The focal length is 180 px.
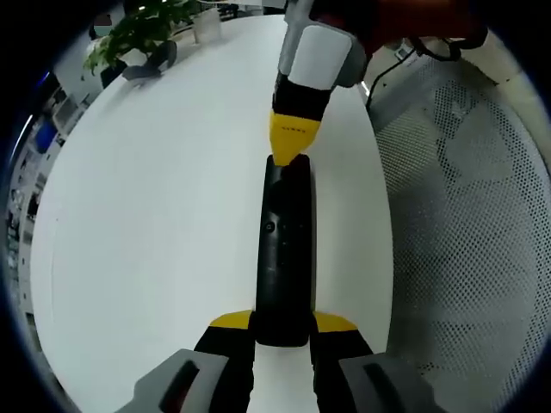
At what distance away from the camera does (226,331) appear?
0.075 metres

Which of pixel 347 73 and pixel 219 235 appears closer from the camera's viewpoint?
pixel 347 73

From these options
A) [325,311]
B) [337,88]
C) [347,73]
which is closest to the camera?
[347,73]

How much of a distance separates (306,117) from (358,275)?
0.119 metres

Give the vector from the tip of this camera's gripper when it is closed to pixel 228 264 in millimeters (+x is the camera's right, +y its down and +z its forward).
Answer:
(-41, -15, 12)

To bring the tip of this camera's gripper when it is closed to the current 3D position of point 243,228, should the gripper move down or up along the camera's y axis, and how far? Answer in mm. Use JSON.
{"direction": "up", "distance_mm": 44}

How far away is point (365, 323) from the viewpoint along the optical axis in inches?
4.73

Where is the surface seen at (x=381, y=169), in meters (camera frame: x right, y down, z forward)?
(0.099, -0.052, 0.162)

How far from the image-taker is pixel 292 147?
0.103 meters

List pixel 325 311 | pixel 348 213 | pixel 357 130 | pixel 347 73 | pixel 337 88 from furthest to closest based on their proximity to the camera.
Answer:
pixel 337 88 > pixel 357 130 > pixel 348 213 > pixel 325 311 > pixel 347 73

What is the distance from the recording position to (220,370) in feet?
0.152

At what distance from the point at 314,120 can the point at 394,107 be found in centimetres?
16.2

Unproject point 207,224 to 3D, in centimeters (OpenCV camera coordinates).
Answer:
(-6.6, 0.3, 14.6)

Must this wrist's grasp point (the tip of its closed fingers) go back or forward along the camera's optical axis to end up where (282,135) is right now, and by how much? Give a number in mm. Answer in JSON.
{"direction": "back", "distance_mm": 29}

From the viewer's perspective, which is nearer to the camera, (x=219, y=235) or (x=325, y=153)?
(x=219, y=235)

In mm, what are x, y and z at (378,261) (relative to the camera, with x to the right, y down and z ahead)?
(78, 34, 135)

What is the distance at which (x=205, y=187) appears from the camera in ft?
0.516

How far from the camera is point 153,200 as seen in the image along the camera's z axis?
15.4 cm

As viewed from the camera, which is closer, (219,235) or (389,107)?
(219,235)

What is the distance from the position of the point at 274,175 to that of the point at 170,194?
0.353 feet

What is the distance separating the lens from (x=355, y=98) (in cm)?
20.0

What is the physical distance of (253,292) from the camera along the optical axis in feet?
0.427

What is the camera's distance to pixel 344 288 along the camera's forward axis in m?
0.130

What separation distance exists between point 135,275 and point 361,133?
284mm

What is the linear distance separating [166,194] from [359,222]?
185 mm

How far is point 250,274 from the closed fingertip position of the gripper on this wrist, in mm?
27

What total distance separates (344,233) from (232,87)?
25.4 cm
